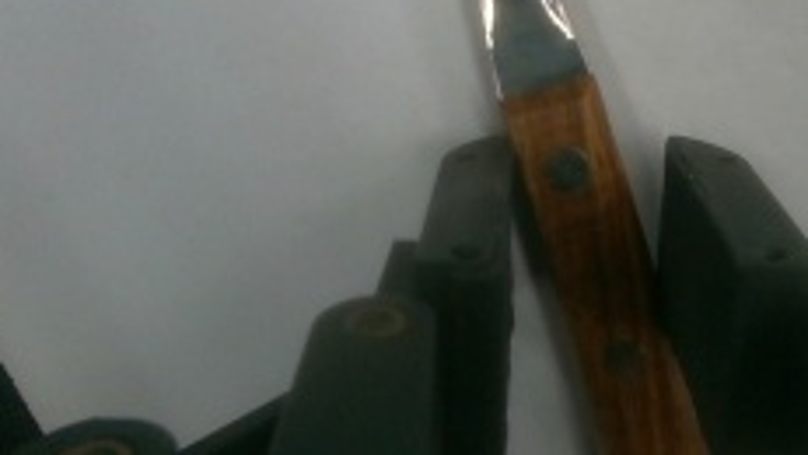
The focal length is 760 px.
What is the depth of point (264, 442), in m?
0.07
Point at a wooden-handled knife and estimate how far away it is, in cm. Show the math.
Location: (652, 449)
Endpoints: (519, 155), (606, 127)
Apparent size = sqrt((606 - 519)^2 + (155 - 127)^2) = 91 px
Real size: about 1.1 cm
Distance = focal length * real size / apparent size = 760 * 1.1 / 91 = 9.2 cm
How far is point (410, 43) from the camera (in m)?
0.11
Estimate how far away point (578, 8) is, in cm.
10.7
